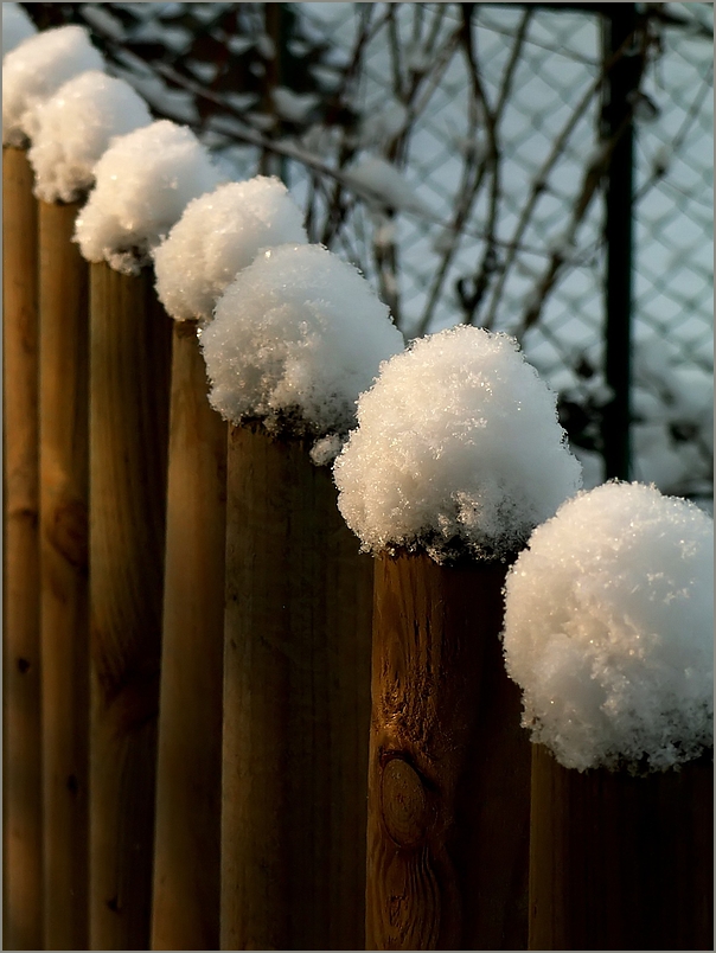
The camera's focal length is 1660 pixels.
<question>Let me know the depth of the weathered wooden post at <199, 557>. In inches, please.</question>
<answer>43.5 inches</answer>
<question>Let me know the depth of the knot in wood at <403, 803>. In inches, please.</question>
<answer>33.1 inches</answer>
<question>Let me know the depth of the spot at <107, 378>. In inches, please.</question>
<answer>49.5 inches</answer>
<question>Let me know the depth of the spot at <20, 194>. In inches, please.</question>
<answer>58.5 inches</answer>
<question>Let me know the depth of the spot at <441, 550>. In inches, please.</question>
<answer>31.5 inches</answer>
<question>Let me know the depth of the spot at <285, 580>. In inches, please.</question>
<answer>38.2 inches</answer>
